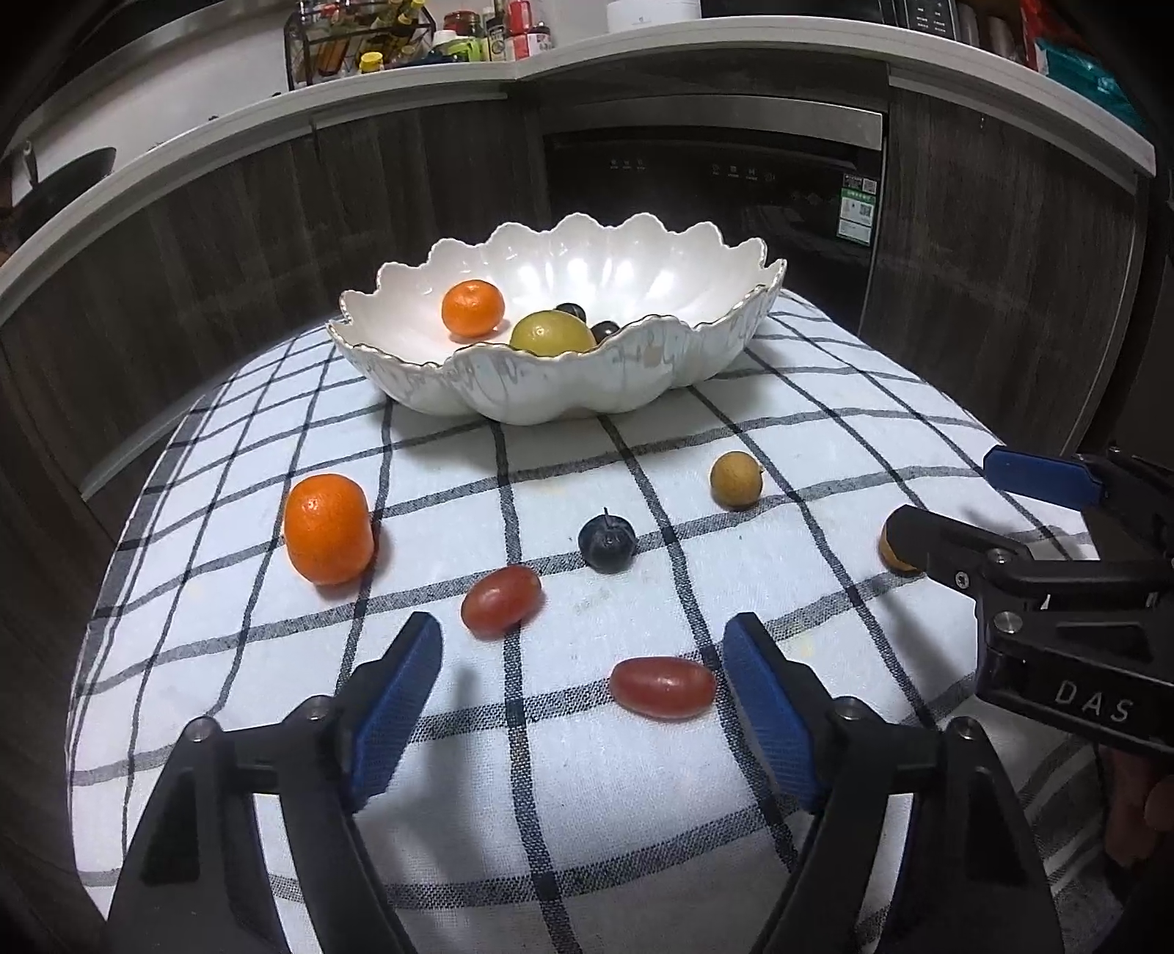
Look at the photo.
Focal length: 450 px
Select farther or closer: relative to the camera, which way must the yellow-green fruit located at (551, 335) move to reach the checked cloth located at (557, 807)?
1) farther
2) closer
2)
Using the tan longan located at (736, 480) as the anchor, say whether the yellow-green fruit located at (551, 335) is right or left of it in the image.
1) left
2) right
1)
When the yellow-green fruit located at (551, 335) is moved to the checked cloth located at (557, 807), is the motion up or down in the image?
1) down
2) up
1)
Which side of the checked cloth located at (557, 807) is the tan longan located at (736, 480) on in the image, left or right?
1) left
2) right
2)
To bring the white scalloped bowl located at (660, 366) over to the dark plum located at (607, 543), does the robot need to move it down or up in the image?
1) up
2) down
2)
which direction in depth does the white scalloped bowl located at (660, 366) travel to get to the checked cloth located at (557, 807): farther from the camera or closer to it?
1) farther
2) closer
2)
